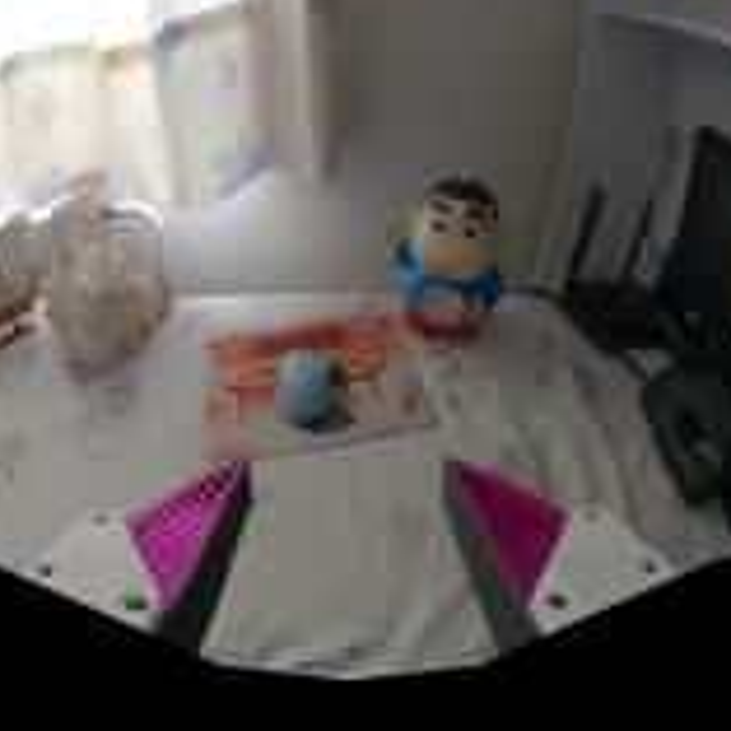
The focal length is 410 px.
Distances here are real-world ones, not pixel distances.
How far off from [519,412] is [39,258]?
0.926m

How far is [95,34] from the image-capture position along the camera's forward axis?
0.363 m

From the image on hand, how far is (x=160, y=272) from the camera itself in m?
0.573

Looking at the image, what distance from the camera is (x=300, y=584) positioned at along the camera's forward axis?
0.333 m

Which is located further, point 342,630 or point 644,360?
point 644,360

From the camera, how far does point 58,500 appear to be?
1.113 feet

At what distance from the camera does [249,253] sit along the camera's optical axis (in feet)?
2.626

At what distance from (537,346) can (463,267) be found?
8.26 inches

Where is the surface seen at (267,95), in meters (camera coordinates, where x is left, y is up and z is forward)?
(0.165, 0.452, 0.565)

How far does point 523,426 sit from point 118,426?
48.9 centimetres

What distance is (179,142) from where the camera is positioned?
0.502 meters

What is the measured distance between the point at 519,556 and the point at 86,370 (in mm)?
557

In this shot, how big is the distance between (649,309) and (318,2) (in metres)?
0.747

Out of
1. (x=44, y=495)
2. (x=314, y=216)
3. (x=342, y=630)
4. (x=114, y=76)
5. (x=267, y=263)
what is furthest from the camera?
(x=267, y=263)

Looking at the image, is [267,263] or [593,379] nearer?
[593,379]

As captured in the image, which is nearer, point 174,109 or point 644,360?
point 174,109

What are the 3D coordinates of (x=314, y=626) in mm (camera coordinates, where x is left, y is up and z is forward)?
(42, -236, 306)

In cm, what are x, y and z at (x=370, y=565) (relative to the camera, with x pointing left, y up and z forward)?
(-0.6, -19.1, 35.3)

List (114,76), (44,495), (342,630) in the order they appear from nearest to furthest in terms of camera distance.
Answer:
(342,630), (44,495), (114,76)

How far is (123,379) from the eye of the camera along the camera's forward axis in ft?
1.549

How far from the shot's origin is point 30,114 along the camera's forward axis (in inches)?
17.11

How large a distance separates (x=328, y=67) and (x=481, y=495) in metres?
0.607

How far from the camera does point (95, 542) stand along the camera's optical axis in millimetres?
80
